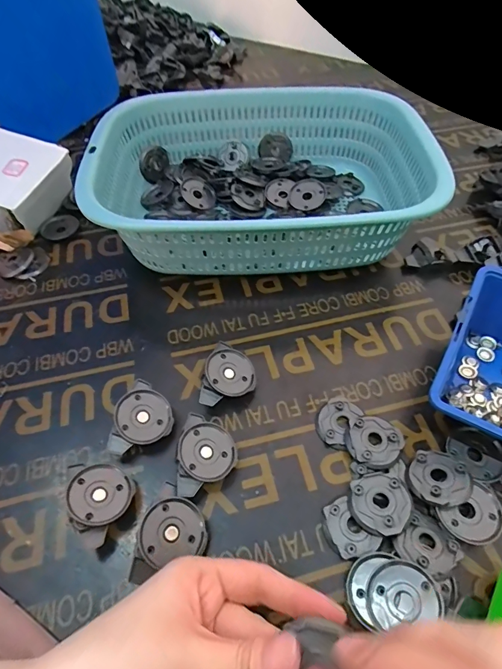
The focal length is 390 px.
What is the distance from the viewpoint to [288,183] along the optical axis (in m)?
0.474

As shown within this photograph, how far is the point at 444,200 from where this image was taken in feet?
1.121

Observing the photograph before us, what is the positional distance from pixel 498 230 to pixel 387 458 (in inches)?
12.99

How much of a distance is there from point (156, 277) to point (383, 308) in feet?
0.767

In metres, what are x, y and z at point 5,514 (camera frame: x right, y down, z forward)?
(-0.175, 0.128, 0.280)

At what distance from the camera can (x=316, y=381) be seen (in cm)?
34.2

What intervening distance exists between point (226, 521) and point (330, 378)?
14.4 centimetres

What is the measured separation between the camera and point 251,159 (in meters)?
0.505

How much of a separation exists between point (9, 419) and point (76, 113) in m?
0.488

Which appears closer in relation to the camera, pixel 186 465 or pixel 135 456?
pixel 186 465

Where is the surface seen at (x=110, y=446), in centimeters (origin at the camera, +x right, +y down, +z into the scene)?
(-10.5, 8.4, 29.4)

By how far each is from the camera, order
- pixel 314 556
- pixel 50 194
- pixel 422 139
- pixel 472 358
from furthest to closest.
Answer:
pixel 50 194 > pixel 422 139 > pixel 472 358 > pixel 314 556

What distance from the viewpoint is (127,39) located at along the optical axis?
67.9 cm

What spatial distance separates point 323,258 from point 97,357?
23.2 cm

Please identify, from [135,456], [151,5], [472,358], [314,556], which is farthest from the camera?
[151,5]

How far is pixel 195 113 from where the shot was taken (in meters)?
0.472

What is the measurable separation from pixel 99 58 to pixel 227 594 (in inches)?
27.11

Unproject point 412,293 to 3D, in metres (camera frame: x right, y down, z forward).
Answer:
(0.165, -0.042, 0.401)

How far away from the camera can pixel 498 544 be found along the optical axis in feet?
0.877

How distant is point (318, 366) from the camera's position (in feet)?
1.156

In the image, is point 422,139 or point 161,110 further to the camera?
point 161,110

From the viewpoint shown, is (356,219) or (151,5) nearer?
(356,219)

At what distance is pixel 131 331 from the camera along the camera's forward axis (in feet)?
1.233
